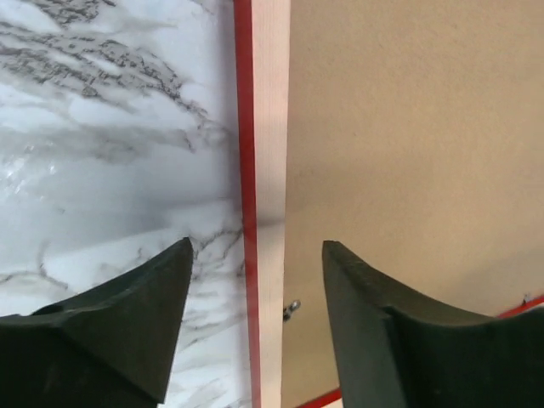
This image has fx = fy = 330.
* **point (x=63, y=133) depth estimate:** 127 mm
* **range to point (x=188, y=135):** 147 mm
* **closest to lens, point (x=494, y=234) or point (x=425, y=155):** point (x=425, y=155)
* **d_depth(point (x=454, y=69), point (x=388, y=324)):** 107 mm
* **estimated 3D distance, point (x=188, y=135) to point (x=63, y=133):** 48 mm
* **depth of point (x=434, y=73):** 173 mm
